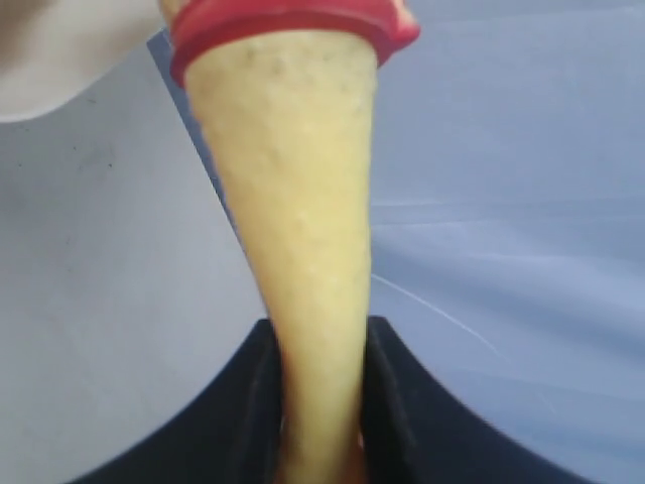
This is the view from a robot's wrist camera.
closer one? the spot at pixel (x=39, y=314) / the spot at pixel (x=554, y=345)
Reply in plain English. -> The spot at pixel (x=39, y=314), I think.
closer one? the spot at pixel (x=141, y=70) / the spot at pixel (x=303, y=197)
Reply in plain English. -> The spot at pixel (x=303, y=197), I think.
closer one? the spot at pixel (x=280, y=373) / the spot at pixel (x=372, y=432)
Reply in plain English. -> The spot at pixel (x=372, y=432), I think.
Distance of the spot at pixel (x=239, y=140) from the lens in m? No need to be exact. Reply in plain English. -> Close to 0.08 m.
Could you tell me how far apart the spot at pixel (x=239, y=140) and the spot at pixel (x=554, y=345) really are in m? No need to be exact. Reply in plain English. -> Somewhere around 0.67 m.
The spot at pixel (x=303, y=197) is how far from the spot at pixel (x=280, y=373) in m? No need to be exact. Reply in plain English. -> About 0.03 m, straight-line.
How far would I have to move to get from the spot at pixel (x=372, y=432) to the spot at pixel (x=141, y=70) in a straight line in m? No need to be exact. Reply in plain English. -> The distance is about 0.42 m.
